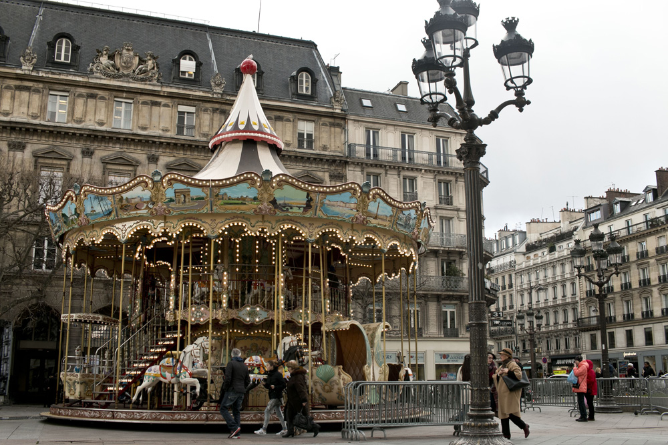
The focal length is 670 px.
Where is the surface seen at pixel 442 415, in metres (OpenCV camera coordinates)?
(2.10, 3.74, 13.06)

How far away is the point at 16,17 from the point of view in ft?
112

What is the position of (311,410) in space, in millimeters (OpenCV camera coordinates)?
(-458, 3856, 13805)

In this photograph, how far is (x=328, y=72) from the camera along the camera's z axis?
40.0 m

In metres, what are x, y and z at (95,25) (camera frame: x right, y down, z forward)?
(-12.43, -10.28, 35.19)

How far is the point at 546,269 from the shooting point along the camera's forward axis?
6925 cm

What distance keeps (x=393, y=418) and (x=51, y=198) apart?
58.4 ft

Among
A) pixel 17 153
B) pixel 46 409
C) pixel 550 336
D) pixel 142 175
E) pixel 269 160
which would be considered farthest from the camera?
pixel 550 336

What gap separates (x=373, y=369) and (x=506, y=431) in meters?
4.26

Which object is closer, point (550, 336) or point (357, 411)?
point (357, 411)

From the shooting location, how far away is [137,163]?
3278cm

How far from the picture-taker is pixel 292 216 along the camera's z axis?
14.6 meters

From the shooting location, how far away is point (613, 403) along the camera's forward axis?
774 inches

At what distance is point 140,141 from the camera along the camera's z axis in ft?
108

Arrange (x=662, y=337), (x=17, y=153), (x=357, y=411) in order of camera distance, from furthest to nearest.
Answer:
1. (x=662, y=337)
2. (x=17, y=153)
3. (x=357, y=411)

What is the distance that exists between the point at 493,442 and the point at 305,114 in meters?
29.2

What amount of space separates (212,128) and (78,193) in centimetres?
1961

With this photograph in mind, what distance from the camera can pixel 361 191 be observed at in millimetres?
14680

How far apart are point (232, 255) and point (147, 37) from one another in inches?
913

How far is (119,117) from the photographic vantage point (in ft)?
108

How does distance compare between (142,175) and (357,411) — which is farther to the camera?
(142,175)

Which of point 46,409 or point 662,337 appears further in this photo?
point 662,337

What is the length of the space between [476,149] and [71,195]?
950cm
